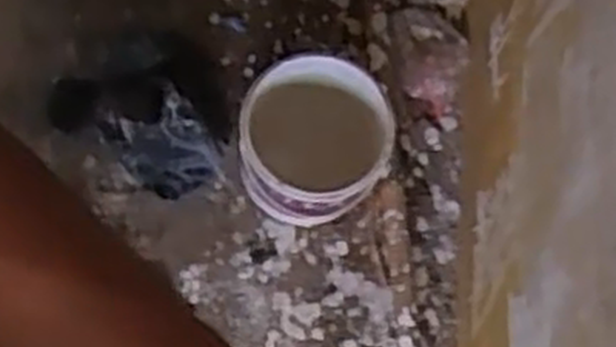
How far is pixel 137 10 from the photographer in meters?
1.441

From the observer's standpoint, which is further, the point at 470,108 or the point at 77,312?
the point at 470,108

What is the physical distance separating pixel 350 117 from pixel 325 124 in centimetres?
3.3

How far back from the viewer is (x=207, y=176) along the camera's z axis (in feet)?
4.477

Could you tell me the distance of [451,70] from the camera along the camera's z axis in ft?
4.643

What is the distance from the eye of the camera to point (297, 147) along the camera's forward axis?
1.354 metres

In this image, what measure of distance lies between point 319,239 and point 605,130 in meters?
0.555

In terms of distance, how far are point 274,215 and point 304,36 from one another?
0.253 meters

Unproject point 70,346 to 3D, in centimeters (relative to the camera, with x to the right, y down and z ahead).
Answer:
(-9.0, 6.5, 39.4)

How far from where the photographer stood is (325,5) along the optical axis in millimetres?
1452

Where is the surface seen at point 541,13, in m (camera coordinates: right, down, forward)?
(0.243, -0.167, 1.119)

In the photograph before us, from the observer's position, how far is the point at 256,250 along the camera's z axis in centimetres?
138.7

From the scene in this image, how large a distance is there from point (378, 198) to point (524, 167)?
274mm

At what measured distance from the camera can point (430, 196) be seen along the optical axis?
141.2 cm

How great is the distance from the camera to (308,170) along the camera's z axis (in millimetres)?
1366

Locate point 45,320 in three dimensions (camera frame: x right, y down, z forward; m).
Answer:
(-0.098, 0.055, 0.389)

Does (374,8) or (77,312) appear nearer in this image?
(77,312)

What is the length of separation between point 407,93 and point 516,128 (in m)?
0.268

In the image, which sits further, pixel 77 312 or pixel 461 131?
pixel 461 131

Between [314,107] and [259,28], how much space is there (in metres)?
0.182

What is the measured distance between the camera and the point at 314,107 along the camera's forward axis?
1329mm
